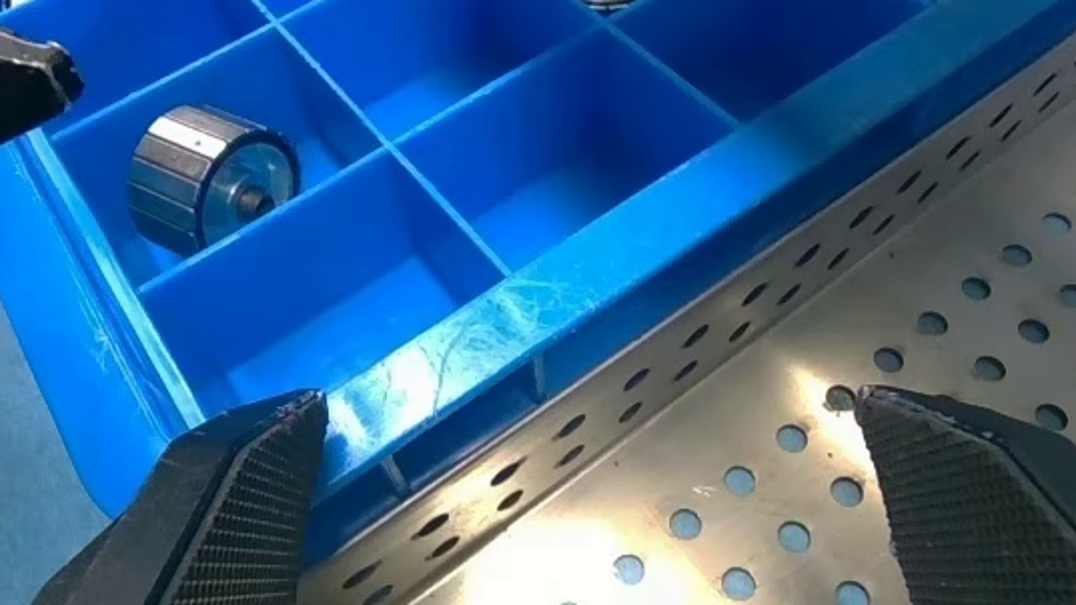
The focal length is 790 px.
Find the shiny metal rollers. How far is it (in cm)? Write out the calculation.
Location: (203, 175)
Edges: (130, 212), (271, 132)
Apparent span = √((271 − 130)² + (212 − 132)²) = 162 px
Actual span ≈ 3.6 cm
Depth = focal length × actual span ÷ apparent span = 790 × 3.6 ÷ 162 = 17.6 cm
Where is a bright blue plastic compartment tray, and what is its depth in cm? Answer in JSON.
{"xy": [533, 315], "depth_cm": 11.6}
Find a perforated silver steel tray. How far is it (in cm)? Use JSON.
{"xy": [714, 565], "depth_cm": 16.0}
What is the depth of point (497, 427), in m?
0.126
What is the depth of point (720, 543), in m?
0.162
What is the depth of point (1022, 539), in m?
0.070
